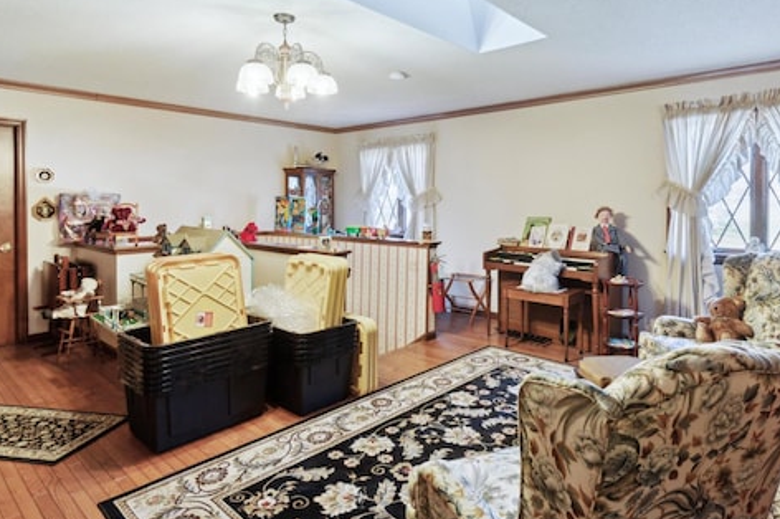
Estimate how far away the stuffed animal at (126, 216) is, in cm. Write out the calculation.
Edge pixels: (104, 219), (145, 219)
Actual size: about 37.0 cm
Size in pixels = 145 - 104 = 41 px
Focal length: about 470 px
Depth = focal length * actual size / size in pixels = 470 * 37.0 / 41 = 424.1 cm
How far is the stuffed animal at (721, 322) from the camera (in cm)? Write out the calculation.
Edge pixels: (695, 332), (753, 332)
Actual size: about 31.6 cm
Size in pixels = 753 - 695 = 58 px
Depth = focal length * actual size / size in pixels = 470 * 31.6 / 58 = 256.1 cm
